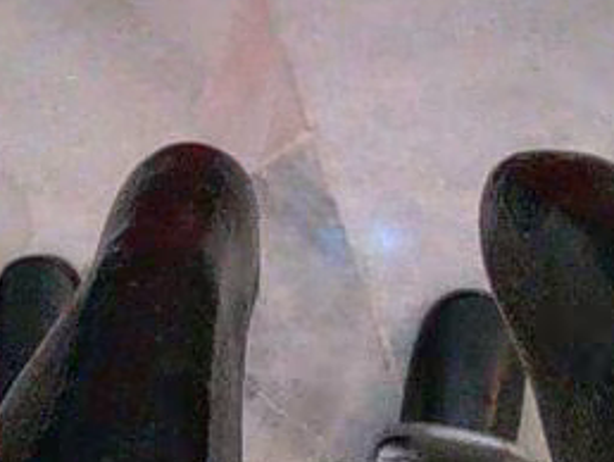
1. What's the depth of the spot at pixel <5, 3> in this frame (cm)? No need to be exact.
approx. 66 cm
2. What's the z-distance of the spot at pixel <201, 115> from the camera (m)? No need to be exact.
approx. 0.65 m
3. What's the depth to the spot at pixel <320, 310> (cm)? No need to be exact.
approx. 65 cm
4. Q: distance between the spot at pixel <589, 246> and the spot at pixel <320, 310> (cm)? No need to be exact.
approx. 57 cm
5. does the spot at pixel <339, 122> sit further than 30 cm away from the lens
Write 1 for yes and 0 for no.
1
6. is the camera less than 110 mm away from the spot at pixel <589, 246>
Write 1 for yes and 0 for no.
1
